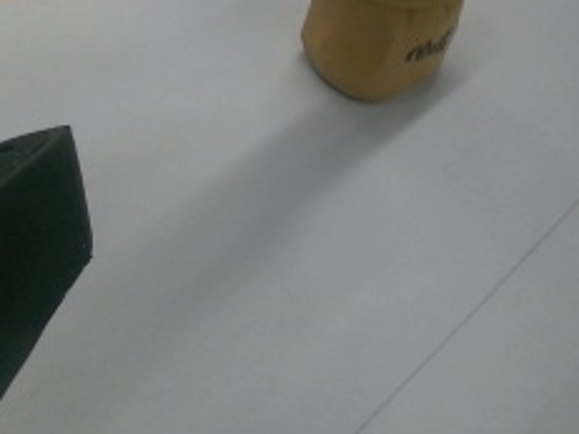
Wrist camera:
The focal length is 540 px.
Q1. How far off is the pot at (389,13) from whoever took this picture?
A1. 24.6 cm

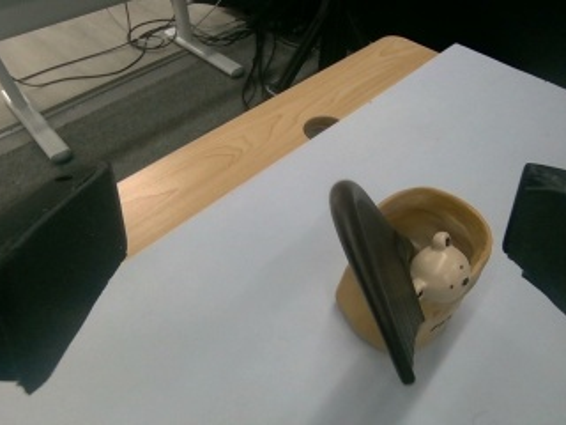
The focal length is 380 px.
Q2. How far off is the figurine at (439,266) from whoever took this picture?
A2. 17.7 cm

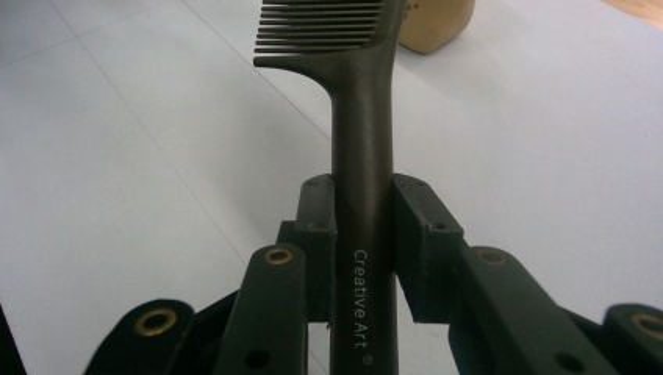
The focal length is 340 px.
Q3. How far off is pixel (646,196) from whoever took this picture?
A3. 21.2 cm

